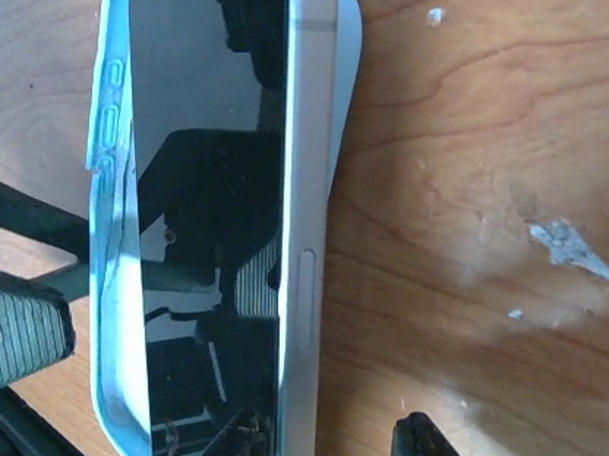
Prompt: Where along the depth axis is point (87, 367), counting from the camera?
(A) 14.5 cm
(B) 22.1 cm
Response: (B) 22.1 cm

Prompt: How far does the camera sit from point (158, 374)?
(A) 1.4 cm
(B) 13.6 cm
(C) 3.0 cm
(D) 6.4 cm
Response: (B) 13.6 cm

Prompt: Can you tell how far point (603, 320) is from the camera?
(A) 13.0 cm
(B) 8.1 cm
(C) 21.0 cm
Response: (B) 8.1 cm

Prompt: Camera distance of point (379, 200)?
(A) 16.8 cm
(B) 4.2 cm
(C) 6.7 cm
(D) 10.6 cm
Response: (D) 10.6 cm

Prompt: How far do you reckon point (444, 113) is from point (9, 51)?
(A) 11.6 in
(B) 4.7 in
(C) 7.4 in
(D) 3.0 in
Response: (C) 7.4 in

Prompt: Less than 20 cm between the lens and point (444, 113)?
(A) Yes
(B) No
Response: (A) Yes

